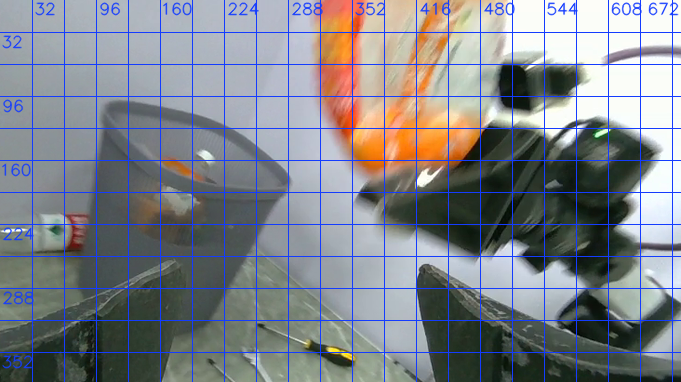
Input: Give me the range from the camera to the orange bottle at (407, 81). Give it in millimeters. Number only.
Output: 250
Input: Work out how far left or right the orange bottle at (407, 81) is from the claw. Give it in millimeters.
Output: 62 right
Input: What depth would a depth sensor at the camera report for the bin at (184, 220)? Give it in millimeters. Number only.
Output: 504
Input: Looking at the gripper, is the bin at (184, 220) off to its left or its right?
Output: left
